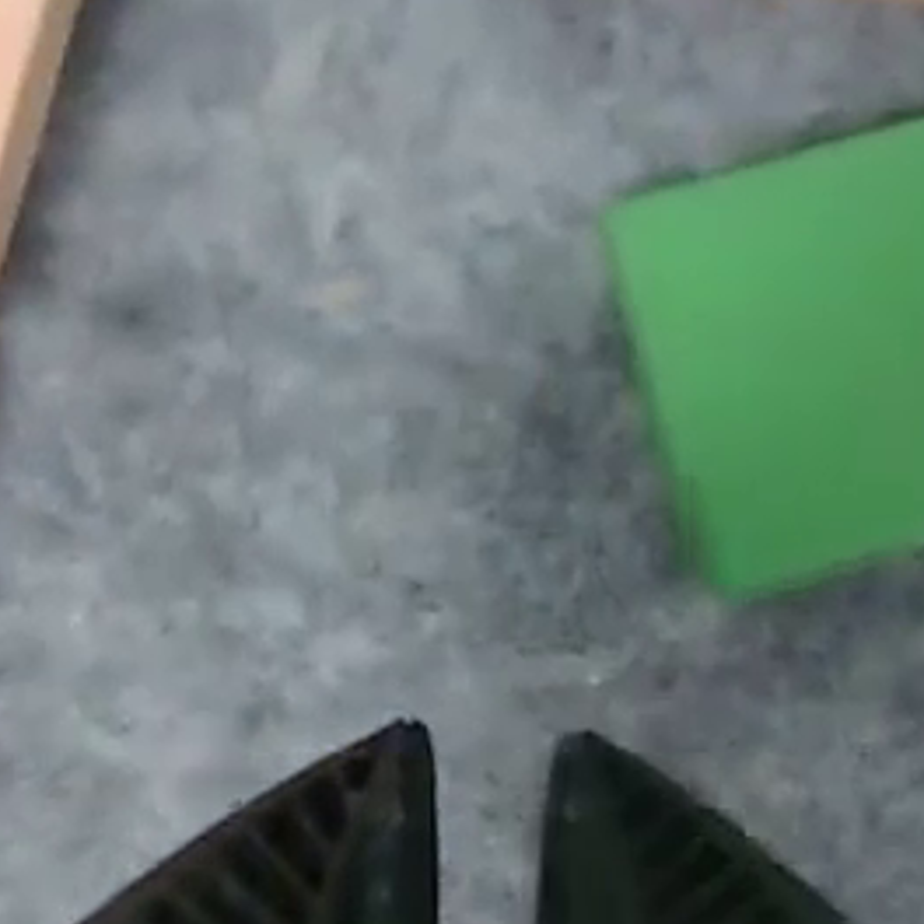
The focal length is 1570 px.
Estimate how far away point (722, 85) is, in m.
0.14
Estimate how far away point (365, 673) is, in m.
0.14
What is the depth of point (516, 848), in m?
0.15
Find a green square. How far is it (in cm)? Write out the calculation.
Position in the image: (845, 309)
Edge pixels: (805, 153), (913, 548)
Span in the image = √((913 − 805)² + (548 − 153)²) = 409 px
True span ≈ 3.5 cm
Depth = focal length × true span / span in the image = 1570 × 3.5 / 409 = 13.4 cm
